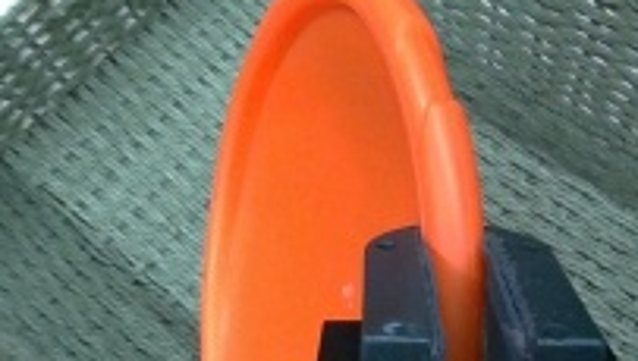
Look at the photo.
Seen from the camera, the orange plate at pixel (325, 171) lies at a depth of 19.8 cm.
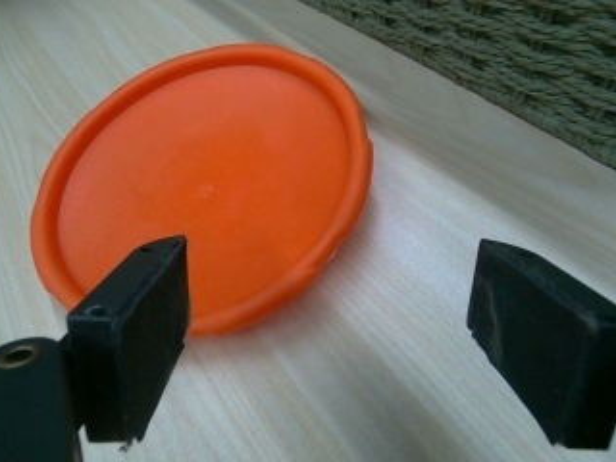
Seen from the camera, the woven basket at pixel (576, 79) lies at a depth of 15.3 cm.
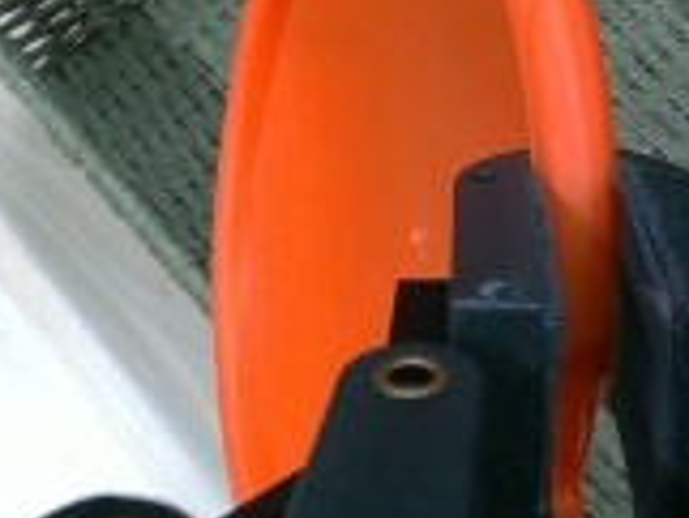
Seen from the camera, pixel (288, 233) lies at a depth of 23.6 cm.
